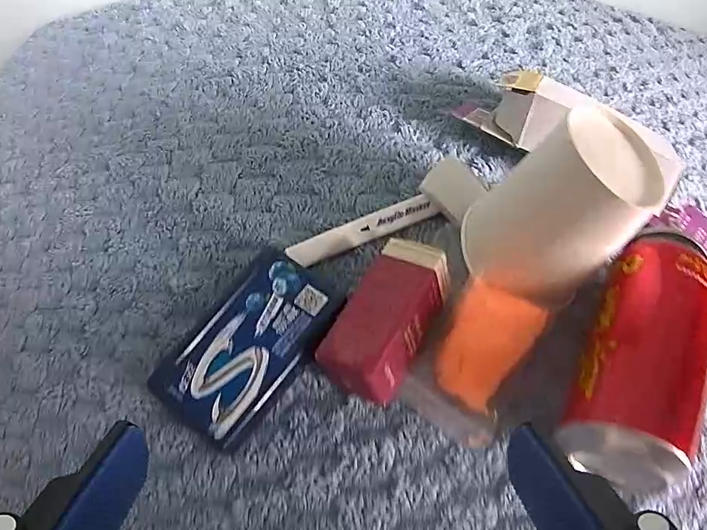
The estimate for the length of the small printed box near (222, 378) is 89 millimeters.
